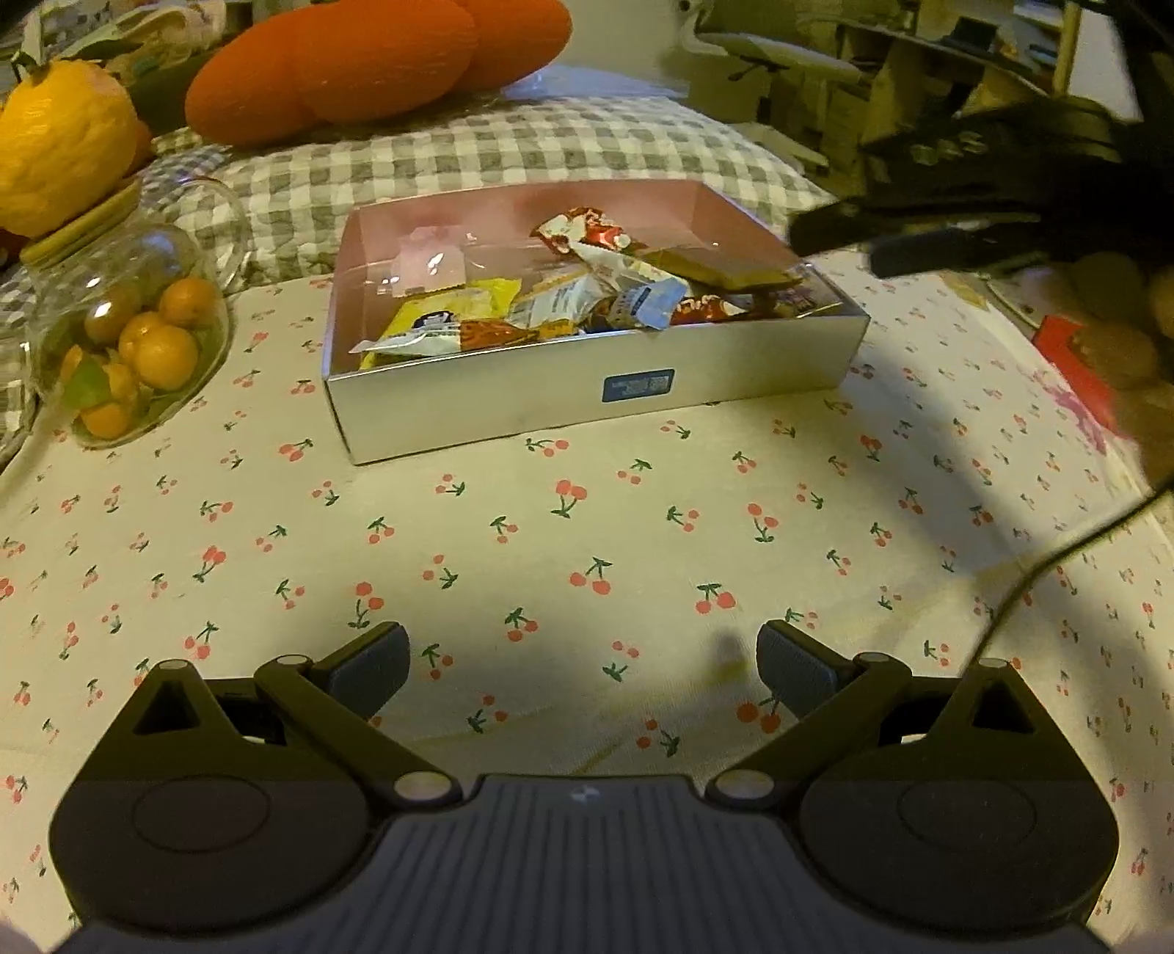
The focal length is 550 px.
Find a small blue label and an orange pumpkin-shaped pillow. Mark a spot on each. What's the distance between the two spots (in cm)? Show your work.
Small blue label: pixel (636, 386), depth ≈ 22.5 cm
Orange pumpkin-shaped pillow: pixel (366, 62), depth ≈ 26.0 cm
Gap across the image ≈ 30.1 cm
Depth gap = 26.0 - 22.5 = 3.5 cm
Distance = √(gap across the image² + depth gap²) = √(30.1² + 3.5²) = 30.3 cm
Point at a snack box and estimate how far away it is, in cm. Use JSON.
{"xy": [469, 400], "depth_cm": 20.7}
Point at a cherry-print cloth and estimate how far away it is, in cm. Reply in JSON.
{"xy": [587, 529], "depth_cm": 20.1}
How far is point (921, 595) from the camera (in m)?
0.185
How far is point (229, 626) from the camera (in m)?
0.167
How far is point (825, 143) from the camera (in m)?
1.802
